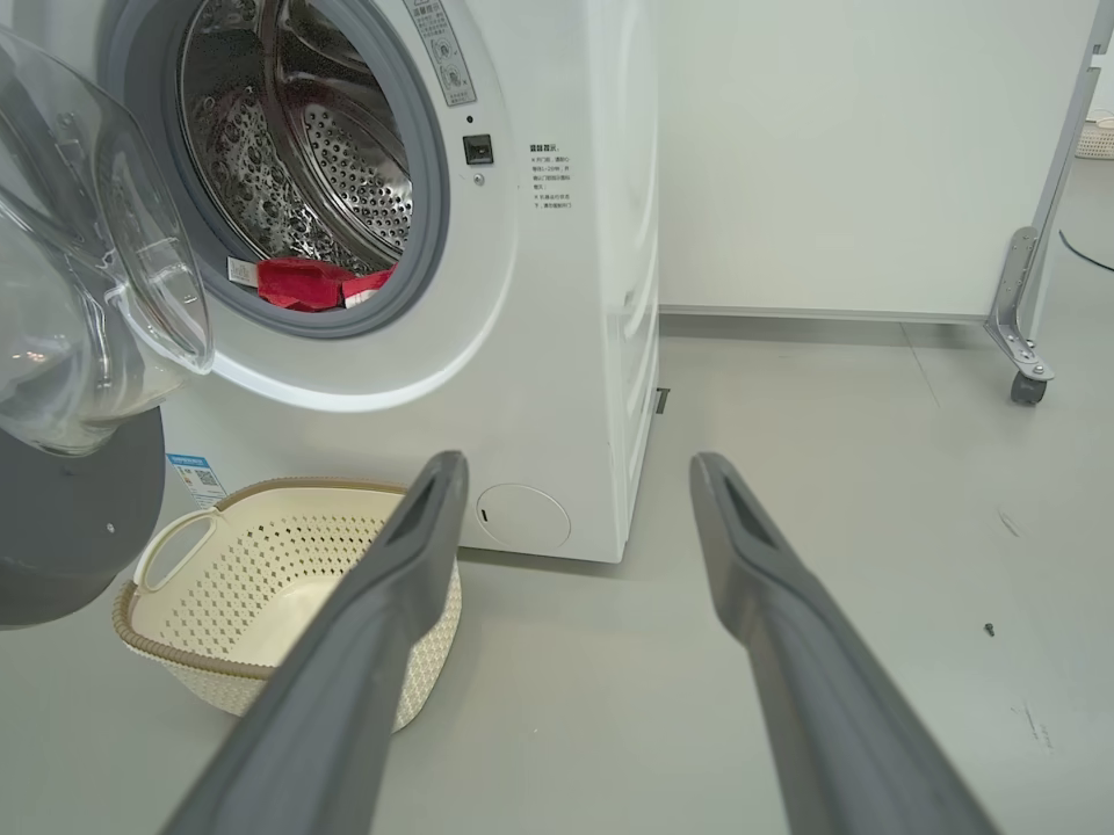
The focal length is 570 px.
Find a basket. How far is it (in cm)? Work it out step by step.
Position in the image: (217, 622)
Edge pixels: (167, 667), (308, 479)
Size in pixels = sqrt((308 - 167)**2 + (667 - 479)**2) = 235 px
Actual size ~ 24.2 cm
Depth = focal length * actual size / size in pixels = 570 * 24.2 / 235 = 58.7 cm
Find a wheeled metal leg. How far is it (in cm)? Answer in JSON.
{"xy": [1002, 322], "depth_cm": 96.9}
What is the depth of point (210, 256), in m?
0.574
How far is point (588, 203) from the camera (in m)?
0.438
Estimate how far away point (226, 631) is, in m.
0.628
